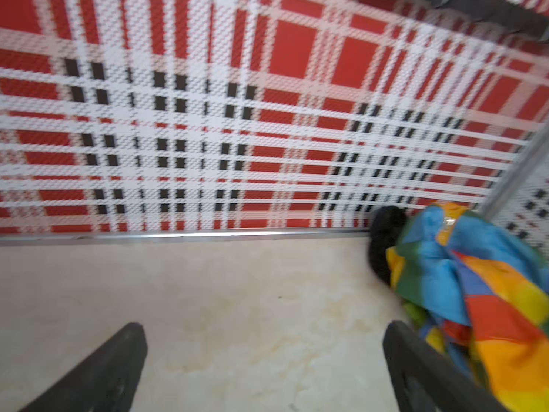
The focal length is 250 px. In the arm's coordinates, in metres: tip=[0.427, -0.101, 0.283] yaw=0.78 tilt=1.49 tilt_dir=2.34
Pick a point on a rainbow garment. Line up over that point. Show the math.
Rainbow garment: pixel (495, 310)
Where the gripper would land: below the picture
Error right in the picture: about 0.346 m
Error up in the picture: about 0.152 m
Picture right, in the arm's axes = (cos(yaw), sin(yaw)) = (cos(0.78), sin(0.78)) = (0.711, 0.703)
Picture up, in the arm's axes = (-sin(yaw), cos(yaw)) = (-0.703, 0.711)
Move = error right * picture right + error up * picture up = 0.346 * (0.711, 0.703) + 0.152 * (-0.703, 0.711) = (0.139, 0.351) m
New position = tip + move = (0.427, -0.101) + (0.139, 0.351) = (0.566, 0.250) m
Distance to move = sqrt(0.139^2 + 0.351^2) = 0.378 m
Lined up before moving (within 0.02 m)? 0.378 >= 0.02, so no
